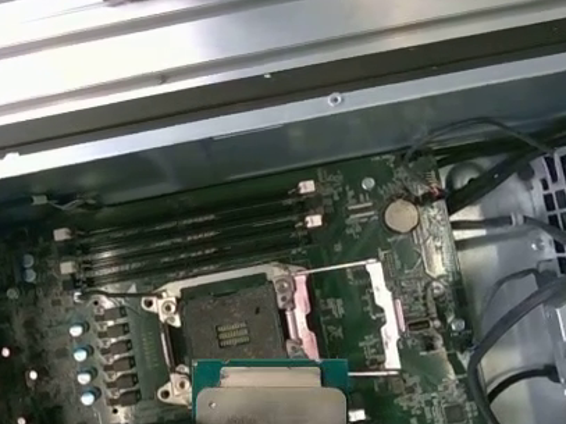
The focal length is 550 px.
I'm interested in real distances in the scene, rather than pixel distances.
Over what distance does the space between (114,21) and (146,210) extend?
5.44 inches

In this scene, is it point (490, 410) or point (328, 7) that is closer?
point (490, 410)

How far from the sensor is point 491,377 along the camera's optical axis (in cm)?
35.1

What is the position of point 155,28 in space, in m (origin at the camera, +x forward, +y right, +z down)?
(0.373, -0.087, -0.125)

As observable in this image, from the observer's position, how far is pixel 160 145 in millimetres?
191

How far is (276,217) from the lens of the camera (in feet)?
1.105

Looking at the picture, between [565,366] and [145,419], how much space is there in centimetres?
22.7

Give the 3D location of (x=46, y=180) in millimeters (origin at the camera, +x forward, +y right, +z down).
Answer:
(260, -114, -16)

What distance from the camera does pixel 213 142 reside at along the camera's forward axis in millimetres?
244

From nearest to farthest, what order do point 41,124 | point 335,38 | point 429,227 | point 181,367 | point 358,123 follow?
1. point 41,124
2. point 358,123
3. point 181,367
4. point 429,227
5. point 335,38

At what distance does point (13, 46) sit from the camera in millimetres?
366

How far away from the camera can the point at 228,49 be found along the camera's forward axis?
374mm

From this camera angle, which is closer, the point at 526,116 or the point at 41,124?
the point at 41,124

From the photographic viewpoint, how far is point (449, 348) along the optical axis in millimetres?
337

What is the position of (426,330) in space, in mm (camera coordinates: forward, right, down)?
(337, 86, 71)

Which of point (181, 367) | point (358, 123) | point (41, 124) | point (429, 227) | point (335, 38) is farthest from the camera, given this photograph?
point (335, 38)

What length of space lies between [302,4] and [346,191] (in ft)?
0.443

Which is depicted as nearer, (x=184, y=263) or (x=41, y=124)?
(x=41, y=124)

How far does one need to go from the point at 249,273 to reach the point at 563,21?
8.04 inches

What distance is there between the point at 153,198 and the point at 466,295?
205mm

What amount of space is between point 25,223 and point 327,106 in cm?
22.1

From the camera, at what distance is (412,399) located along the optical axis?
33.3cm

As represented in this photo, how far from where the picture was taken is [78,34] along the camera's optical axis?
37.0cm
